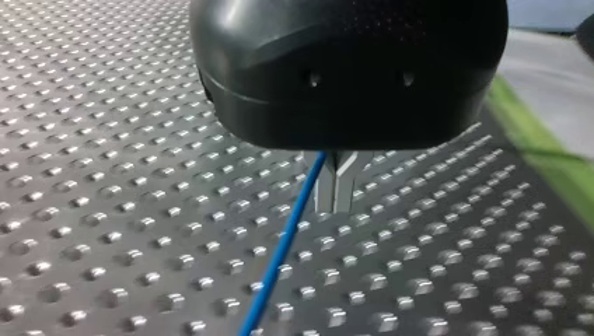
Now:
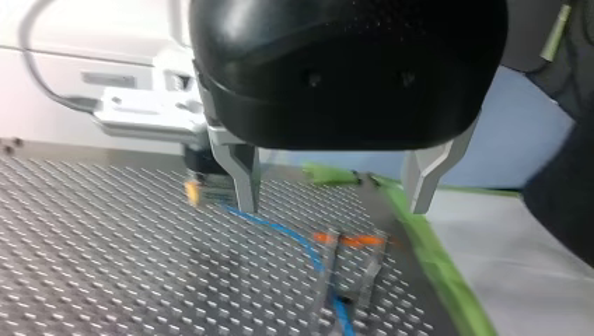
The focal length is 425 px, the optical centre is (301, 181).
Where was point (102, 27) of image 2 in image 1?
out of view
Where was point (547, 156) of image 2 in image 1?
out of view
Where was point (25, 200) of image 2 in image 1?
out of view
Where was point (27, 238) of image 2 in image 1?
out of view
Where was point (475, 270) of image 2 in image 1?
[511, 67]
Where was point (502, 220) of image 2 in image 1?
[551, 47]
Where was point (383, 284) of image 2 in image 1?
hidden
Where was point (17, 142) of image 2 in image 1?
out of view
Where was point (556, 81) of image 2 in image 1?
out of view
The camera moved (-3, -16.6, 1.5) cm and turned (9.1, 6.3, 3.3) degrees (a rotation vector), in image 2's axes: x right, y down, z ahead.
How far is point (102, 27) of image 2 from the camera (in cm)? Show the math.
In image 1: out of view, so can't triangulate
Depth by eye ≈ 81.3 cm
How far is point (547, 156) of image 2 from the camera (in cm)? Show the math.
In image 1: out of view, so can't triangulate
Depth by eye ≈ 83.5 cm
